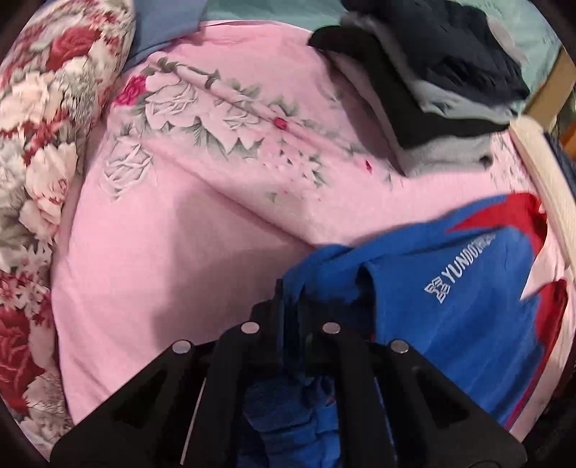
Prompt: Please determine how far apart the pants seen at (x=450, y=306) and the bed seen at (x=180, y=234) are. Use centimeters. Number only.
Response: 19.6

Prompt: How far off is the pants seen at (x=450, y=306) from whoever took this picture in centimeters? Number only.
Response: 11.3

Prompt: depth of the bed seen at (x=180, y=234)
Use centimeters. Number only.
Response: 14.5

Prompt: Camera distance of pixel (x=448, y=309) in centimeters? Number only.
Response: 11.2

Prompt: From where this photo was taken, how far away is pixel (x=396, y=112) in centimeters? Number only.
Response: 14.3

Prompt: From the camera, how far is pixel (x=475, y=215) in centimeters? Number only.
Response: 19.4

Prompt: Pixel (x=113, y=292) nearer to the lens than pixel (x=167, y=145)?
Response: yep

